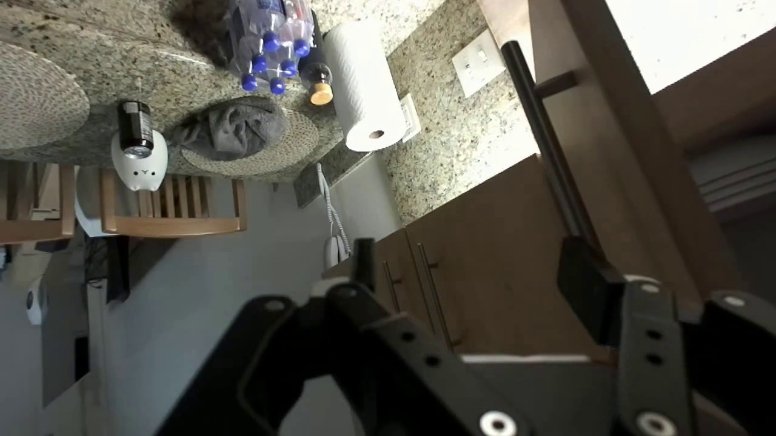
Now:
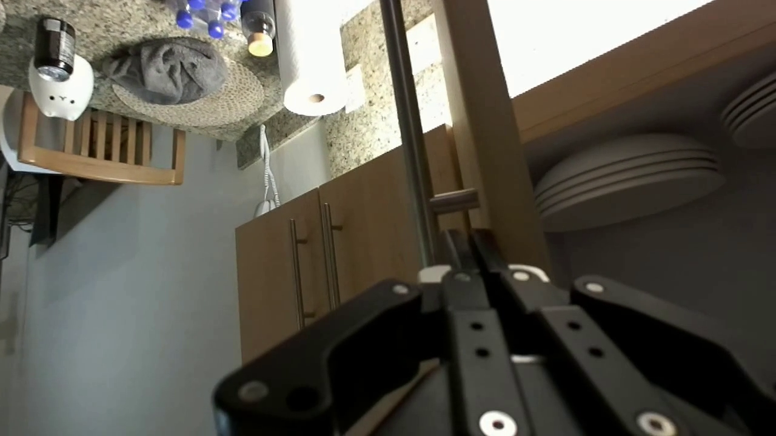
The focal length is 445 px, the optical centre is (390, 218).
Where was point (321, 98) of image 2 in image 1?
[381, 133]
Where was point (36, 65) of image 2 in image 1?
[122, 147]
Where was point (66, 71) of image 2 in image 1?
[148, 148]
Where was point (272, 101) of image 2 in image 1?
[326, 140]
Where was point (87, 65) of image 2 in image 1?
[161, 136]
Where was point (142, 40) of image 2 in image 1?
[208, 106]
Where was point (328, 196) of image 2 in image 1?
[418, 234]
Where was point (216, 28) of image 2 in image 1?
[277, 85]
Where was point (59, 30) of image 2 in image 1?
[138, 111]
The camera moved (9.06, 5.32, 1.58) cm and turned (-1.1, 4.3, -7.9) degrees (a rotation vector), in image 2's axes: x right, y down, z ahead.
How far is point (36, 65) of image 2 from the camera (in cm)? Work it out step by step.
Match in image 1: (122, 147)
Lens distortion: small
Corrected for the turn = (122, 147) rotated by (1.1, -4.3, 7.9) degrees = (87, 94)
Disparity in x = 87 - 36 = 51 px
Pixels from centre = 87 - 390 = -303 px
Depth = (focal length · move right - pixels from centre · move ahead) / disparity = (445 · 9.06 - (-303) · 1.58) / 51 = (4031.7 - (-478.74)) / 51 = 4510.44 / 51 = 88.4 cm
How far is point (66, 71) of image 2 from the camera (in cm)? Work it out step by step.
Match in image 1: (148, 148)
Lens distortion: small
Corrected for the turn = (148, 148) rotated by (1.1, -4.3, 7.9) degrees = (115, 99)
Disparity in x = 115 - 66 = 49 px
Pixels from centre = 115 - 390 = -275 px
Depth = (focal length · move right - pixels from centre · move ahead) / disparity = (445 · 9.06 - (-275) · 1.58) / 49 = (4031.7 - (-434.5)) / 49 = 4466.2 / 49 = 91.1 cm
